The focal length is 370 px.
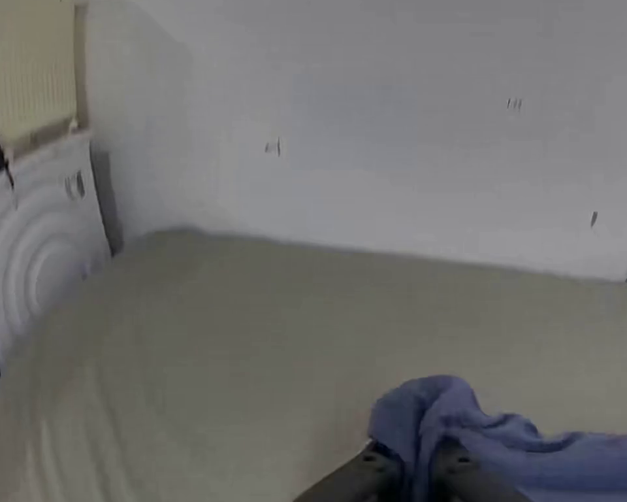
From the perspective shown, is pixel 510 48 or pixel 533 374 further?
pixel 510 48

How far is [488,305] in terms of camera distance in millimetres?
816

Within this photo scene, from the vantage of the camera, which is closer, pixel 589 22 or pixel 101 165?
pixel 589 22

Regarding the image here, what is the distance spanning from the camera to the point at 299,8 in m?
0.861

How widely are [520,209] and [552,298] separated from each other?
0.282 meters

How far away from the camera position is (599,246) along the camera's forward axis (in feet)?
3.021

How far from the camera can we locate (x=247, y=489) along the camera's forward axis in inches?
17.87

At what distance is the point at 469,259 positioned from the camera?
1.053 meters

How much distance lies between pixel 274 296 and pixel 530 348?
1.948 feet

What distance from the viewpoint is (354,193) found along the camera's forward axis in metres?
1.056

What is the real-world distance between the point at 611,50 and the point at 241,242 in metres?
1.200

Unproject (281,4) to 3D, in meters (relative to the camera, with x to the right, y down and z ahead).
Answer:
(-0.127, -0.651, 0.865)

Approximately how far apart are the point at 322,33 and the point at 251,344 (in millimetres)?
775

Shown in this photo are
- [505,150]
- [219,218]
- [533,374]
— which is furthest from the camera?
[219,218]

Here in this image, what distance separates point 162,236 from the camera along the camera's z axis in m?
1.172

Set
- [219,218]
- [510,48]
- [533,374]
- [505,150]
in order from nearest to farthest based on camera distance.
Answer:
[533,374]
[510,48]
[505,150]
[219,218]

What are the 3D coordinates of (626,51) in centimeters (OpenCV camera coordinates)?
(79.0, -58.5, 65.8)

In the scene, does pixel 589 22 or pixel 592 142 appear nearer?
pixel 589 22

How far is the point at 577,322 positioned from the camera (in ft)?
2.399

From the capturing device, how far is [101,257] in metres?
1.155

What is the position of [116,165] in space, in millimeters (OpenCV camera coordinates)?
(-710, -304, 1208)

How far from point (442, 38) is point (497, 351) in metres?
0.772

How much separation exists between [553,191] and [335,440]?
2.924 ft
